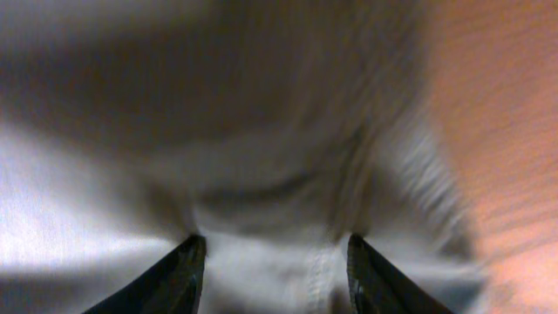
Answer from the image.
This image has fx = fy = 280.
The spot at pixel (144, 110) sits 86 millimeters from the camera.
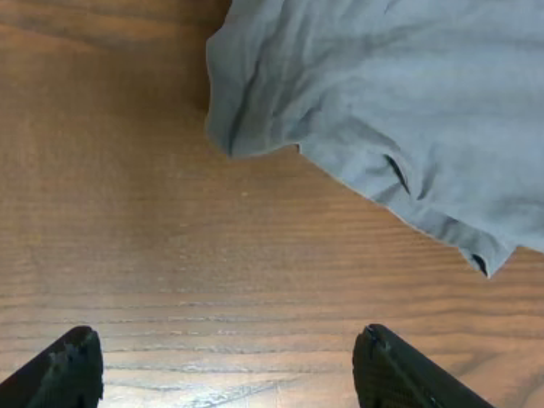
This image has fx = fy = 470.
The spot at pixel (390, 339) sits 86 millimeters from the camera.
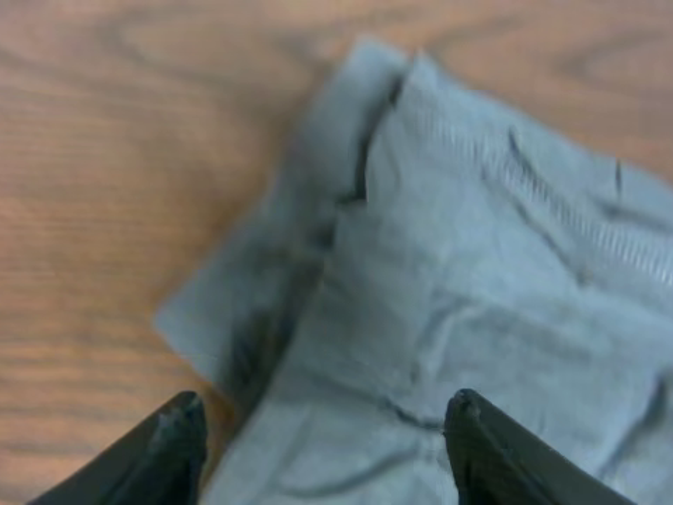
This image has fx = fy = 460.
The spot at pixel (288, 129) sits 266 millimeters from the camera.
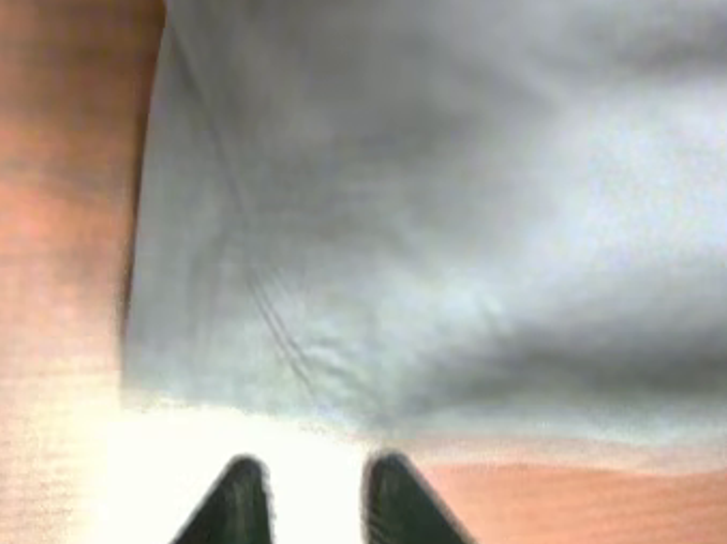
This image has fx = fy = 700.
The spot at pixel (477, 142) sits 189 millimeters from the camera.
